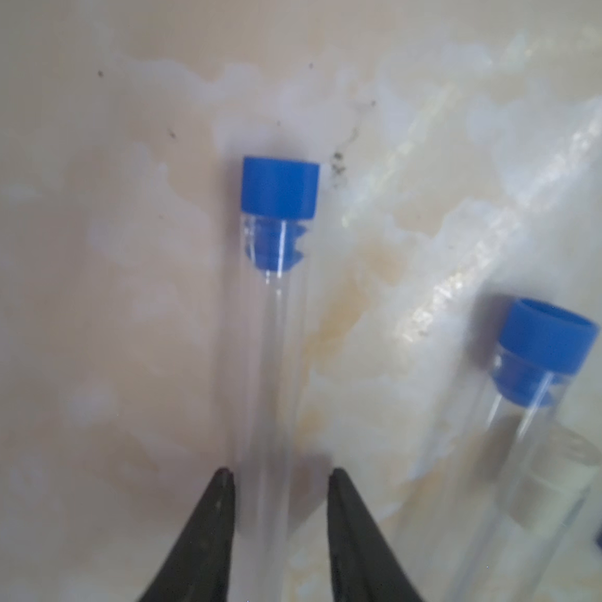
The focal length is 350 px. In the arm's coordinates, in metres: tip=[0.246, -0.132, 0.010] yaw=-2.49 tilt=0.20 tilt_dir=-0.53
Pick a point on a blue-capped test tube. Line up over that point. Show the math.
Blue-capped test tube: pixel (265, 494)
Spot straight below the gripper: (276, 476)
Error right in the image ≈ -0.003 m
Error up in the image ≈ -0.005 m
Image right, in the arm's axes = (cos(yaw), sin(yaw)) = (cos(-2.49), sin(-2.49)) = (-0.795, -0.606)
Image up, in the arm's axes = (-sin(yaw), cos(yaw)) = (0.606, -0.795)
Move = error right * image right + error up * image up = -0.003 * (-0.795, -0.606) + (-0.005) * (0.606, -0.795) = (-0.001, 0.006) m
Goal = tip + move = (0.246, -0.132) + (-0.001, 0.006) = (0.245, -0.126) m
Length of the move = sqrt((-0.001)^2 + 0.006^2) = 0.006 m
Already lined up (within 0.02 m)? 0.006 < 0.02, so yes
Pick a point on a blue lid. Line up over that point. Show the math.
Blue lid: pixel (286, 202)
Spot straight below the gripper: (276, 476)
Error right in the image ≈ 0.003 m
Error up in the image ≈ 0.072 m
Image right, in the arm's axes = (cos(yaw), sin(yaw)) = (cos(-2.49), sin(-2.49)) = (-0.795, -0.606)
Image up, in the arm's axes = (-sin(yaw), cos(yaw)) = (0.606, -0.795)
Move = error right * image right + error up * image up = 0.003 * (-0.795, -0.606) + 0.072 * (0.606, -0.795) = (0.041, -0.059) m
Goal = tip + move = (0.246, -0.132) + (0.041, -0.059) = (0.287, -0.191) m
Length of the move = sqrt(0.041^2 + (-0.059)^2) = 0.072 m
Already lined up (within 0.02 m)? 0.072 >= 0.02, so no
